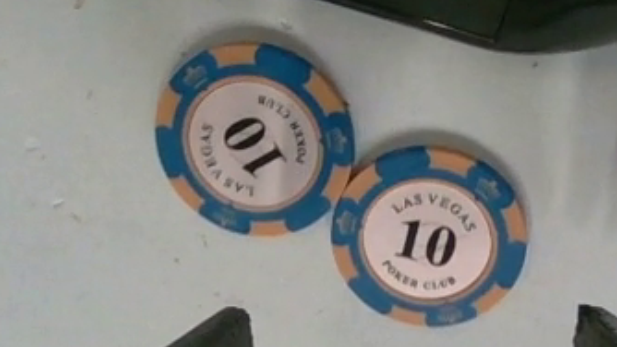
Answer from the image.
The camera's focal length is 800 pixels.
Would you mind estimating how wide the chip at (427, 220) is in centimeters? -> 3.9 cm
I'd like the distance from the camera to the chip at (427, 220). I need it in centimeters. -> 16.2 cm
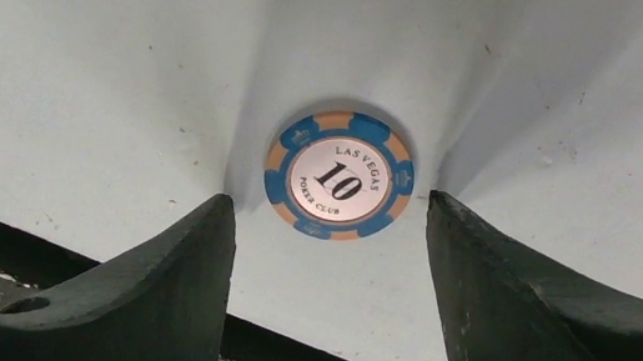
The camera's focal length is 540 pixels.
Would you mind estimating how wide the poker chip is in centimeters? -> 4.0 cm
I'd like the distance from the camera to the poker chip. I need it in centimeters. -> 14.4 cm
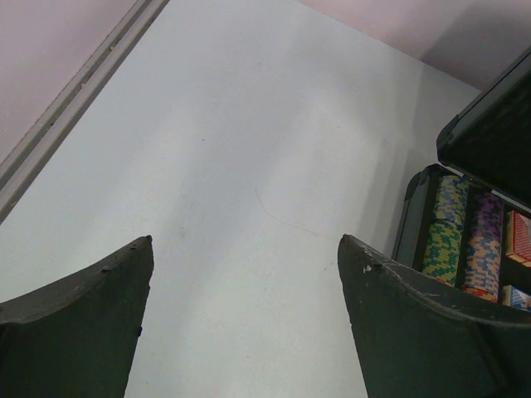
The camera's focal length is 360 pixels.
I'd like the distance from the camera to the poker chip at (454, 186). I need it in centimeters. -> 44.6 cm
